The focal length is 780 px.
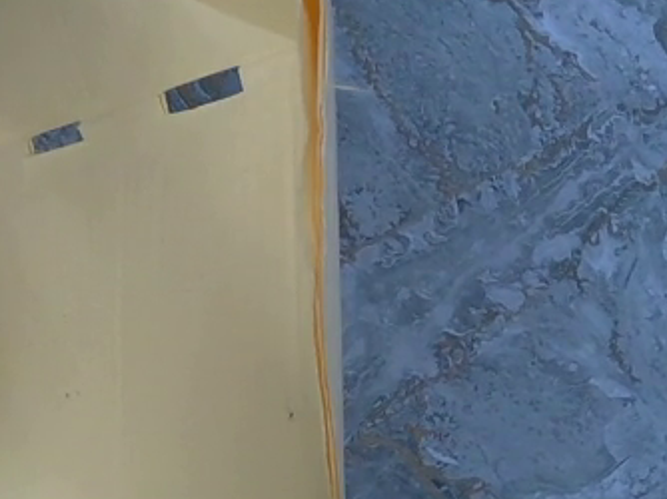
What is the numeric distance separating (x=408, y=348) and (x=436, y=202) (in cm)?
4.3

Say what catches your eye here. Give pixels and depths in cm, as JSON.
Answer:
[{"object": "paper box", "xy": [130, 338], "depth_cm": 14.1}]

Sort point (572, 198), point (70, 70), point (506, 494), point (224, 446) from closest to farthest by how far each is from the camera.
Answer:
point (224, 446), point (70, 70), point (506, 494), point (572, 198)

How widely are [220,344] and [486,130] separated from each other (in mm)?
133

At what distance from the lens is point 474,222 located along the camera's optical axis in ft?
0.753

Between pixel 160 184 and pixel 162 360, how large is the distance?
0.031 m

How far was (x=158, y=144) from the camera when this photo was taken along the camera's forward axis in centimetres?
14.2

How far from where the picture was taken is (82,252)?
149 mm

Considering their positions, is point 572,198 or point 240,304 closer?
point 240,304

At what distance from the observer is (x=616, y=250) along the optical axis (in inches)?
9.51

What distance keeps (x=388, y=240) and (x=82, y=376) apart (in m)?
0.101

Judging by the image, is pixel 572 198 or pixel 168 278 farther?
pixel 572 198

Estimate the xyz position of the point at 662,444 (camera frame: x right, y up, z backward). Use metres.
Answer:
(0.100, -0.059, -0.236)

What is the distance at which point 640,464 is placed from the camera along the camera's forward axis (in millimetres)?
233

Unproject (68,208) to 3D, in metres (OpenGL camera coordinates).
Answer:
(-0.052, 0.008, -0.152)

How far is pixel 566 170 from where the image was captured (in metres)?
0.241

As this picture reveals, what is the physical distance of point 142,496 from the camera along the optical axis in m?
0.136

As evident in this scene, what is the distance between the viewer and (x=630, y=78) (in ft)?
0.830
